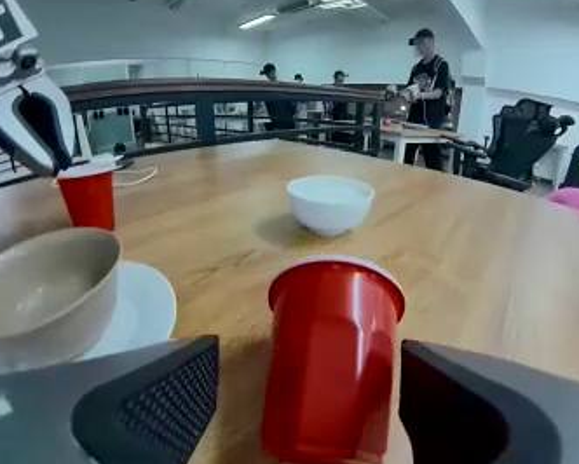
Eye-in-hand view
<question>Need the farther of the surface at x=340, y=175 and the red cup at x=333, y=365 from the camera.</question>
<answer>The surface at x=340, y=175 is the farther one.</answer>
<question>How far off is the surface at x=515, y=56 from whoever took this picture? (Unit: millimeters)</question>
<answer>The surface at x=515, y=56 sits about 3005 mm away.</answer>
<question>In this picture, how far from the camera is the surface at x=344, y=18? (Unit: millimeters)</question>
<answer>4721 mm or so.</answer>
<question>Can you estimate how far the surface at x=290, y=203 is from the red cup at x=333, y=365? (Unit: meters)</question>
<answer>~0.220 m</answer>
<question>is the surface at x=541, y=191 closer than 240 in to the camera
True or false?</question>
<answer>True</answer>
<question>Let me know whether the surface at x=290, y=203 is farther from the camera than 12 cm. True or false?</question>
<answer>True</answer>
